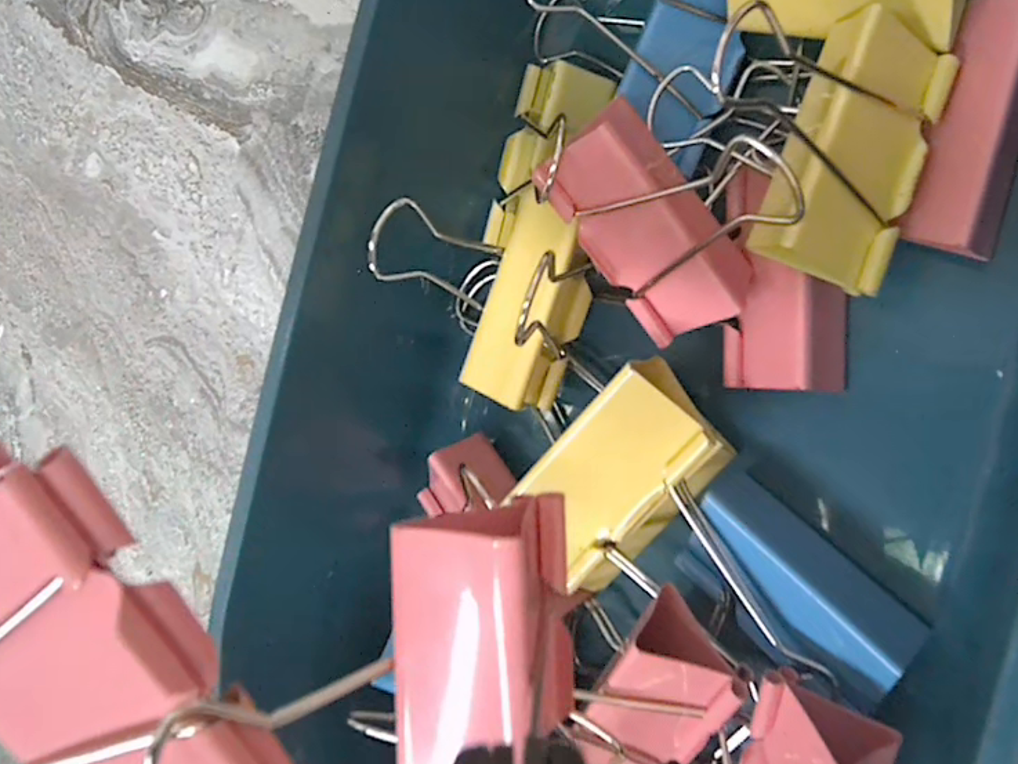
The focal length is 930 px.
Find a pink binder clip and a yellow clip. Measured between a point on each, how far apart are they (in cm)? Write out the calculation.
Pink binder clip: pixel (957, 210), depth ≈ 19.0 cm
Yellow clip: pixel (636, 445), depth ≈ 21.2 cm
Offset in the image plane ≈ 8.0 cm
Depth offset = 21.2 - 19.0 = 2.2 cm
Total distance = √(offset in the image plane² + depth offset²) = √(8.0² + 2.2²) = 8.3 cm
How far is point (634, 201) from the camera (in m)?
0.203
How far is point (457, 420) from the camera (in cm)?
26.5
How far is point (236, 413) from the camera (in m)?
0.322
